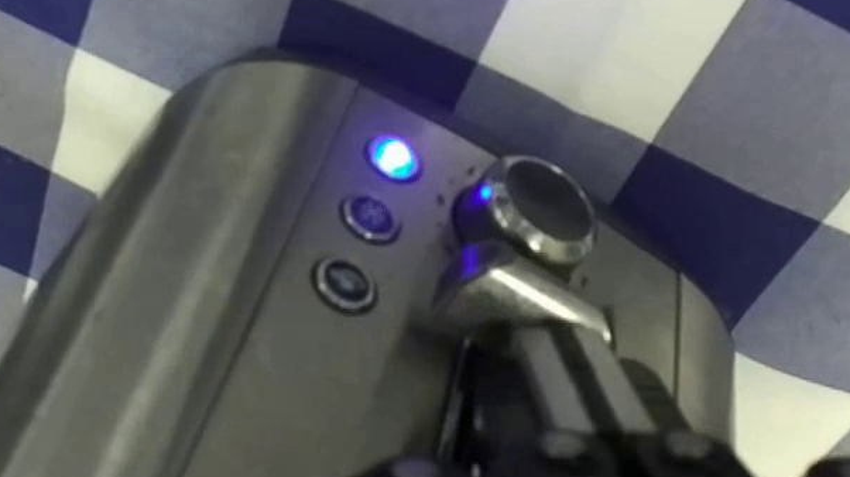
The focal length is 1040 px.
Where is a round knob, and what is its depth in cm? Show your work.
Pixel: (525, 208)
Opposite edges: (469, 190), (595, 227)
Size in pixels = √((595 - 469)² + (227 - 190)²) = 131 px
Physical size ≈ 2.4 cm
Depth = focal length · physical size / size in pixels = 1040 · 2.4 / 131 = 19.1 cm
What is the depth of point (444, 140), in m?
0.204
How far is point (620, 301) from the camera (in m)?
0.203
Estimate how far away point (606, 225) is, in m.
0.215
